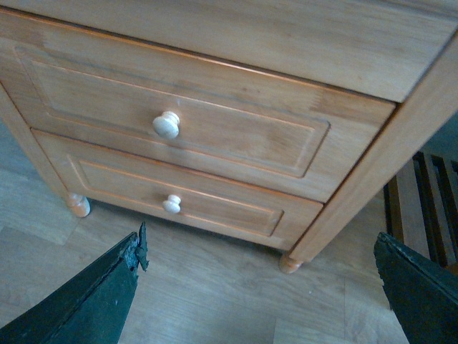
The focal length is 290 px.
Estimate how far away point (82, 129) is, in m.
0.33
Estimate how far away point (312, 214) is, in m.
0.35
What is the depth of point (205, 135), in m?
0.29
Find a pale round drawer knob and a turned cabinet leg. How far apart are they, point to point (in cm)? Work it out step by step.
Pale round drawer knob: pixel (166, 123), depth ~ 26.3 cm
Turned cabinet leg: pixel (288, 265), depth ~ 50.3 cm
Difference across the image ~ 26.3 cm
Depth difference = 50.3 - 26.3 = 24.0 cm
Total distance = sqrt(difference across the image**2 + depth difference**2) = sqrt(26.3**2 + 24.0**2) = 35.6 cm
